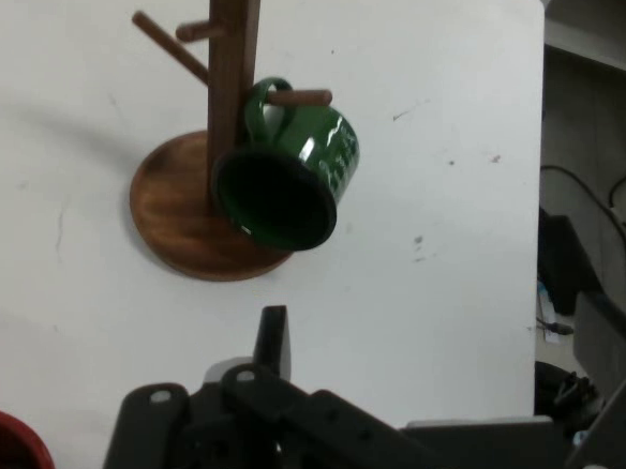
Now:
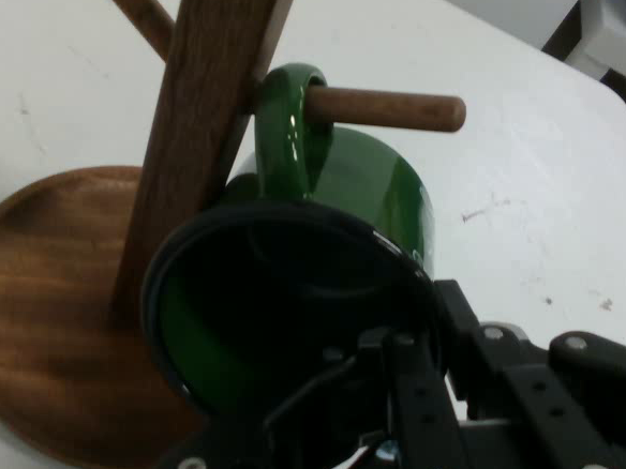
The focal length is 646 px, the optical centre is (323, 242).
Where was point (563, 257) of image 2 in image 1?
[466, 132]
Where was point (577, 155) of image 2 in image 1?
[487, 55]
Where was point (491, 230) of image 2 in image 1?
[413, 123]
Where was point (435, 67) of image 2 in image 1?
[376, 9]
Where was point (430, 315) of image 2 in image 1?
[300, 173]
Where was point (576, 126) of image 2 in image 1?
[490, 32]
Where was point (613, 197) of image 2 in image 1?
[513, 82]
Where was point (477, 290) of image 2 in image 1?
[400, 163]
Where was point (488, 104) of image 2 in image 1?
[417, 29]
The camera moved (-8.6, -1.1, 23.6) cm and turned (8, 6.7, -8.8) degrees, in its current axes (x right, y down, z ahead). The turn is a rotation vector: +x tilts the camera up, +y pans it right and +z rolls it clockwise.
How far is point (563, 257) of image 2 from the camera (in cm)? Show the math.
In image 1: (466, 132)
Lens distortion: small
Without the rotation = (466, 132) rotated by (-8, -6.7, 8.8) degrees = (395, 241)
Disparity in x = 395 − 563 = -168 px
Pixels from centre = 395 − 323 = 72 px
Depth = (focal length × move right − pixels from centre × move ahead) ÷ disparity = (646 × (-8.6) − 72 × 23.6) ÷ (-168) = (-5555.6 − 1699.2) ÷ (-168) = -7254.8 ÷ (-168) = 43.2 cm
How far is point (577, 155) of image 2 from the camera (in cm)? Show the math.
In image 1: (487, 55)
Lens distortion: small
Without the rotation = (487, 55) rotated by (-8, -6.7, 8.8) degrees = (424, 173)
Disparity in x = 424 − 577 = -153 px
Pixels from centre = 424 − 323 = 101 px
Depth = (focal length × move right − pixels from centre × move ahead) ÷ disparity = (646 × (-8.6) − 101 × 23.6) ÷ (-153) = (-5555.6 − 2383.6) ÷ (-153) = -7939.2 ÷ (-153) = 51.9 cm
